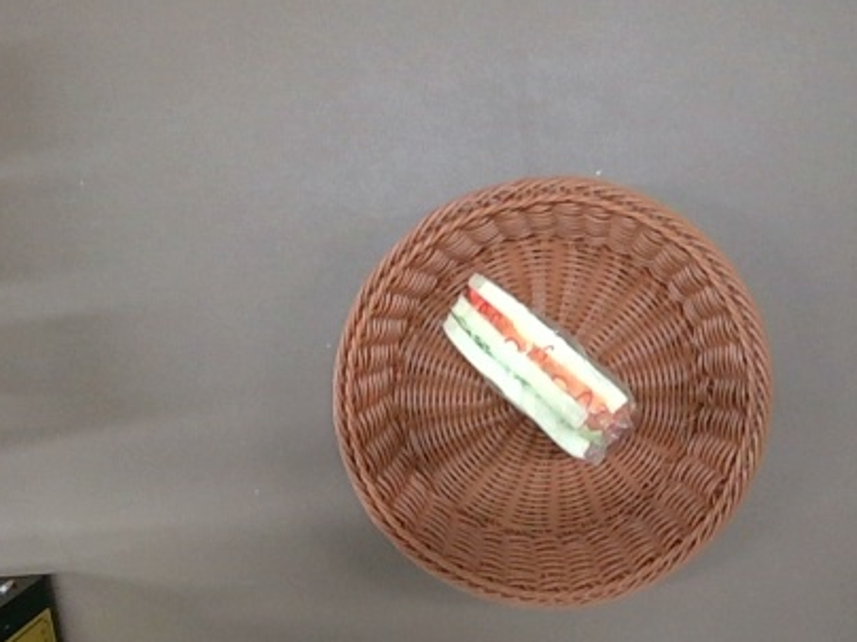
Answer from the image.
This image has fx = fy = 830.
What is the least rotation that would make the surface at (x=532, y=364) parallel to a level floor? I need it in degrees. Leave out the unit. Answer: 44
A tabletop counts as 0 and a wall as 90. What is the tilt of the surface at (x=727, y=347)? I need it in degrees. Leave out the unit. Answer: 60
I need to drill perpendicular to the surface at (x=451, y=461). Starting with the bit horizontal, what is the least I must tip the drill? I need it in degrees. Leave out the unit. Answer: 87
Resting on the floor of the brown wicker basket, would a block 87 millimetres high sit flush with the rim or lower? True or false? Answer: False.
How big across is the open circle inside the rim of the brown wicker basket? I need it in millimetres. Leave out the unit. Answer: 274
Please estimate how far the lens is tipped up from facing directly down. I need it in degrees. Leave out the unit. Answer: 7
